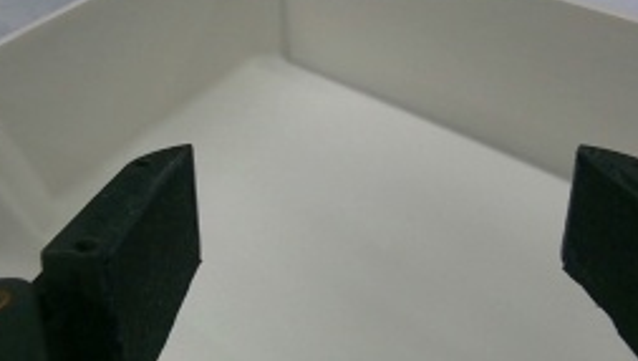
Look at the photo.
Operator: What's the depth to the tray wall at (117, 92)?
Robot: ~10.2 in.
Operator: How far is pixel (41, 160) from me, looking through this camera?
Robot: ~9.5 in.
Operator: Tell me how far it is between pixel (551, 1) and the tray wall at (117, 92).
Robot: ~7.7 in.
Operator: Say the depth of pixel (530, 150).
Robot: ~10.1 in.
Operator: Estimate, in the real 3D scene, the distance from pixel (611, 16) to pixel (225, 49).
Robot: ~7.5 in.
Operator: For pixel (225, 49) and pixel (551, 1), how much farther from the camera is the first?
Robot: ~3.4 in.
